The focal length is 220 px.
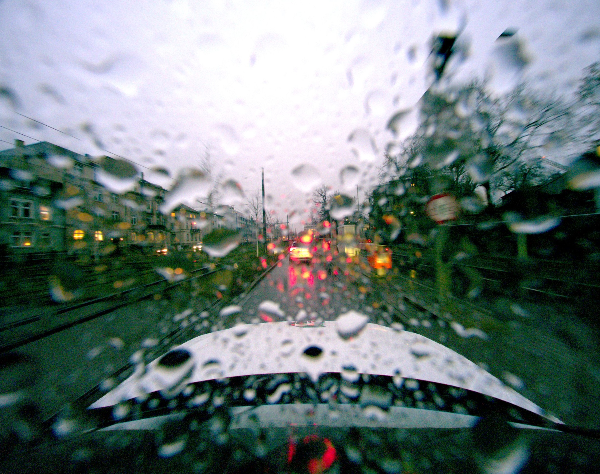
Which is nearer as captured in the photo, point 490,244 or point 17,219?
point 490,244

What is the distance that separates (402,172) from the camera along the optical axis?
4229 mm

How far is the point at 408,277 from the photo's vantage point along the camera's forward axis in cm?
396

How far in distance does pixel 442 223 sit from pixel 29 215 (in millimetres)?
47676

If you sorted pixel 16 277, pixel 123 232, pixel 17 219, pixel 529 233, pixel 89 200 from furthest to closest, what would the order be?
pixel 123 232 → pixel 89 200 → pixel 17 219 → pixel 16 277 → pixel 529 233

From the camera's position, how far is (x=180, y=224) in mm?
71262

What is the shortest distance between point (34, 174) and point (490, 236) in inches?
2326

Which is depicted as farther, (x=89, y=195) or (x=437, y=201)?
(x=89, y=195)

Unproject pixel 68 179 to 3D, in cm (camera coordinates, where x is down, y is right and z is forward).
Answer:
(-906, -3826, 3646)

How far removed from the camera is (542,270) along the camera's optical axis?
8536mm

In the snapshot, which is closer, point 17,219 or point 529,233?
point 529,233

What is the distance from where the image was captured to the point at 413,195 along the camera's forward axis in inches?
153

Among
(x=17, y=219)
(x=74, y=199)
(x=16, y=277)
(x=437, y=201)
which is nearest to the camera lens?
(x=437, y=201)

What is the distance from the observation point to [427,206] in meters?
4.15

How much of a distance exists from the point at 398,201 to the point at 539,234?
1161 centimetres

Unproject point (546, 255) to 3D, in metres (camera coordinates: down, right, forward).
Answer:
(0.91, 11.34, 10.51)

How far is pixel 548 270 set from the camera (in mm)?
8477

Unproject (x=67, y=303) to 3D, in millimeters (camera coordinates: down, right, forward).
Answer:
(1762, -6215, 5884)

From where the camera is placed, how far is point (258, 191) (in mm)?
19582

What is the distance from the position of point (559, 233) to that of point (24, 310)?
18729 mm

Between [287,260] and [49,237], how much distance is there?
41572 mm

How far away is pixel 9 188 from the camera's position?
27.9m

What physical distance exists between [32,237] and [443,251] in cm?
4938
